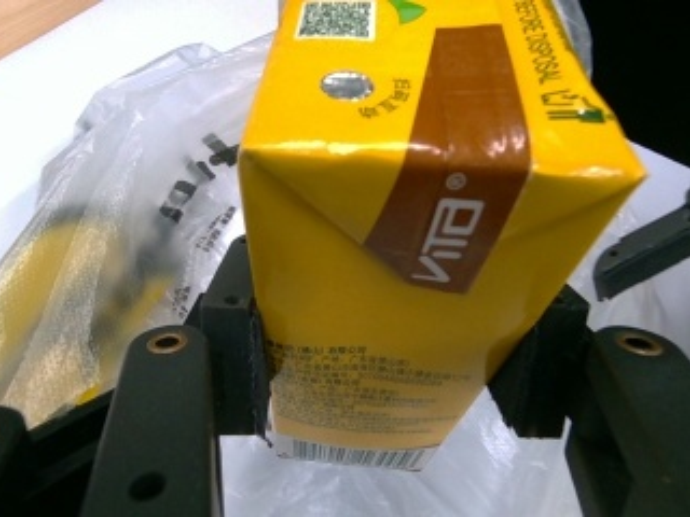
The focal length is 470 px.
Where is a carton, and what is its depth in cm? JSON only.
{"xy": [443, 173], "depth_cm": 5.2}
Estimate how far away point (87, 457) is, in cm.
6.7
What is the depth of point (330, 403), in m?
0.094
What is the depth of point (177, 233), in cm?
19.4
